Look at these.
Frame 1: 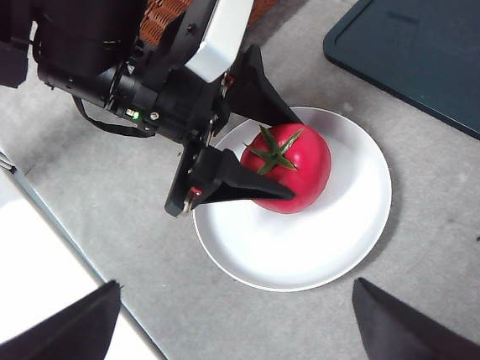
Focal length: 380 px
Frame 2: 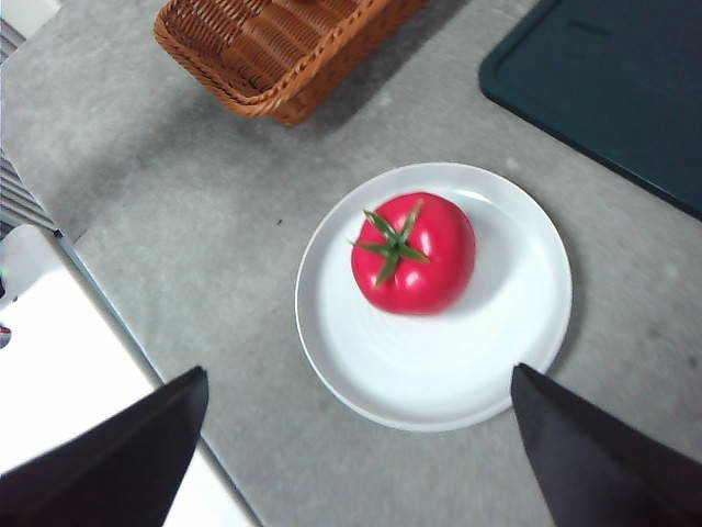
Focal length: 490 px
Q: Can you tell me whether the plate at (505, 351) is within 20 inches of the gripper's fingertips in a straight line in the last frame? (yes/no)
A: Yes
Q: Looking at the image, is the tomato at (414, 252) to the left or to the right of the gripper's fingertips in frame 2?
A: Right
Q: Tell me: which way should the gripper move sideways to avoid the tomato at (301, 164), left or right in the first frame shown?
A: Left
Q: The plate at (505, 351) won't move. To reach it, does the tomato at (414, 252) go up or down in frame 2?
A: Down
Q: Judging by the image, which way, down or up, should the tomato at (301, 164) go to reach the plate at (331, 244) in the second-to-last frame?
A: Down
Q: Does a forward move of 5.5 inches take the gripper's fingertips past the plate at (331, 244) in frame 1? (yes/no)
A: No
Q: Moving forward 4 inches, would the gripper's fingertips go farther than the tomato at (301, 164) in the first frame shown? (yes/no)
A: No
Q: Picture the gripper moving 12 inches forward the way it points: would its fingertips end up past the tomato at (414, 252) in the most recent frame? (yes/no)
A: Yes
